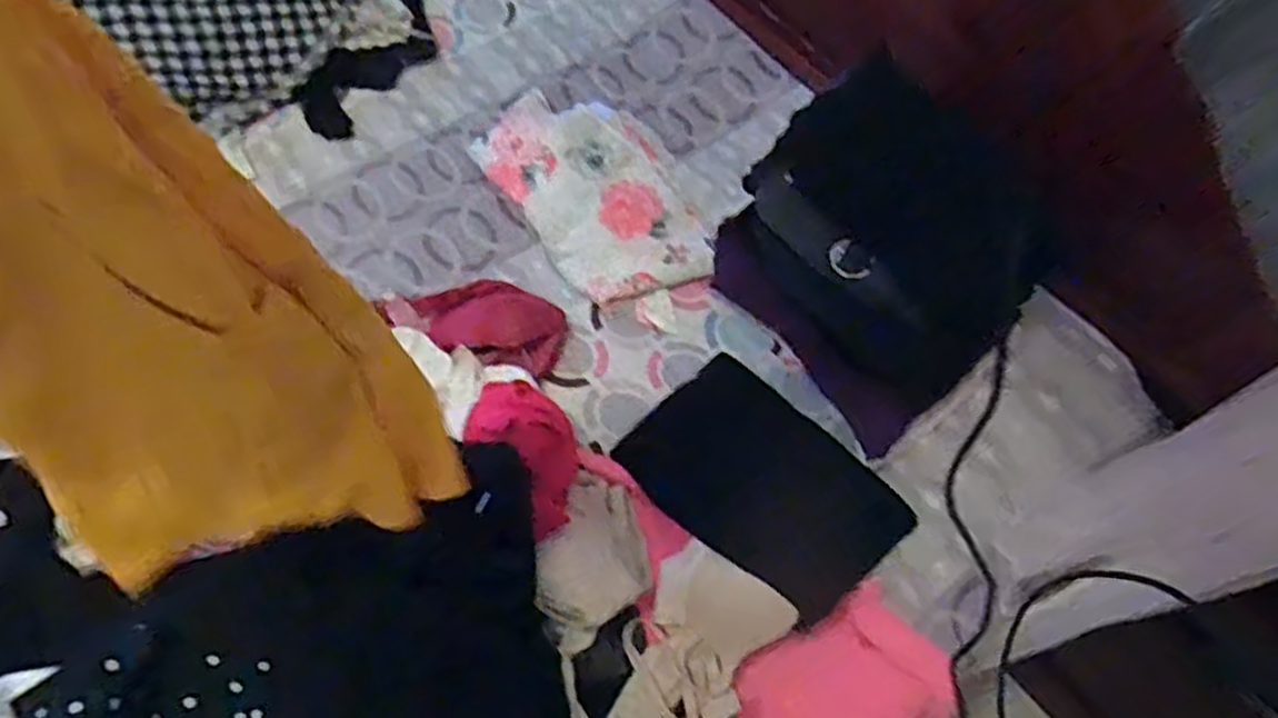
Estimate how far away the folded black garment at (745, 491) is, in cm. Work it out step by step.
Opposite edges: (663, 400), (868, 574)
Physical span ≈ 31.8 cm
Span in the image = √((868 - 663)² + (574 - 400)²) = 269 px
Focal length ≈ 810 px
Depth = focal length · physical span / span in the image = 810 · 31.8 / 269 = 95.8 cm
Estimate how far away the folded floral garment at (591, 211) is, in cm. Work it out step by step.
Opposite edges: (525, 94), (674, 287)
Physical span ≈ 32.6 cm
Span in the image = √((674 - 525)² + (287 - 94)²) = 244 px
Depth = focal length · physical span / span in the image = 810 · 32.6 / 244 = 108.2 cm
